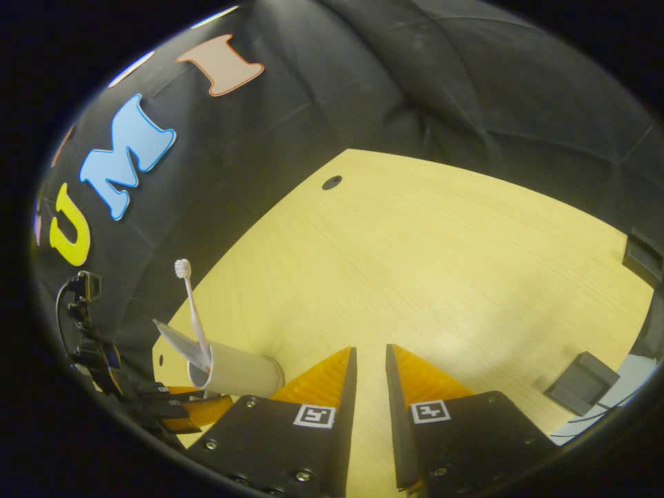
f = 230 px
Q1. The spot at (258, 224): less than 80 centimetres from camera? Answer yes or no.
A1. Yes

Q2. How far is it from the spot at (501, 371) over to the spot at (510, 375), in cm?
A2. 1.0 centimetres

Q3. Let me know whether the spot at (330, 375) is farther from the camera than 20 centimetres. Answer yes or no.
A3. No

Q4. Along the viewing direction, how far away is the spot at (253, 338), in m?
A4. 0.332 metres

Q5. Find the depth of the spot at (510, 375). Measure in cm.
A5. 12.0 centimetres

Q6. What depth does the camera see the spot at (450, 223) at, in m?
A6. 0.270 metres

